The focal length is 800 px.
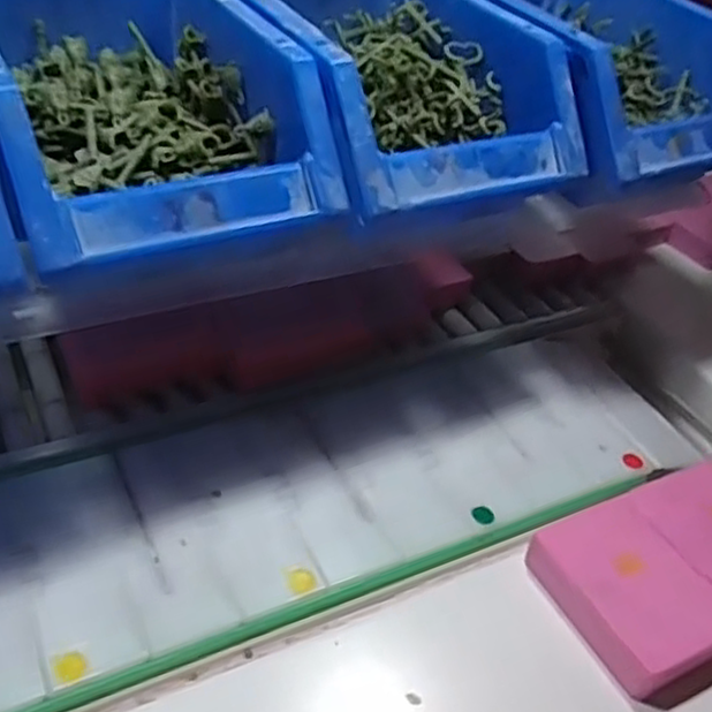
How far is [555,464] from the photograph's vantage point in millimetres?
410

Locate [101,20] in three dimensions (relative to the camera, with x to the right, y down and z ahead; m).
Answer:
(-0.124, -0.163, 0.393)

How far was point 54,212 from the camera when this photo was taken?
273 mm

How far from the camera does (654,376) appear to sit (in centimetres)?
51.1

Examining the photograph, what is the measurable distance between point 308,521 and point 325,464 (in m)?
0.036

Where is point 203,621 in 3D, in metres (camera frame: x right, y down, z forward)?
(-0.062, 0.108, 0.322)

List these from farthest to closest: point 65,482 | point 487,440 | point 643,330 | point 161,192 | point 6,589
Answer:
point 643,330, point 487,440, point 65,482, point 6,589, point 161,192

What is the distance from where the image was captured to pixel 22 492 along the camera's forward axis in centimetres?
36.5

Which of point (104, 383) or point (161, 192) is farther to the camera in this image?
point (104, 383)

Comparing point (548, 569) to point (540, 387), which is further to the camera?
point (540, 387)

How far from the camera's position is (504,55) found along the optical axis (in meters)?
0.391

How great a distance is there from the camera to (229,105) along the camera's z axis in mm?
359

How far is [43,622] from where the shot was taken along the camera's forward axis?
31.3cm

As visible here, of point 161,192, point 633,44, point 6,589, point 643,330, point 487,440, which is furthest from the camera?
point 643,330

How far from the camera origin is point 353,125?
0.321m

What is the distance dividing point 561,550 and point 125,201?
235mm

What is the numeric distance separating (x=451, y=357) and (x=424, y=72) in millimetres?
168

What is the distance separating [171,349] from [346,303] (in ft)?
0.335

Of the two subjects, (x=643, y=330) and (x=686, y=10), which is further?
(x=643, y=330)

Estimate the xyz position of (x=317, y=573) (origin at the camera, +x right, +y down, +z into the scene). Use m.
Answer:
(-0.017, 0.094, 0.341)

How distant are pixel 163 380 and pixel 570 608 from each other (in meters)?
0.240

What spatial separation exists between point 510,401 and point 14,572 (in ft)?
0.858

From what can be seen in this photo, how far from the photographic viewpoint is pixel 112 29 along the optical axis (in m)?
0.397
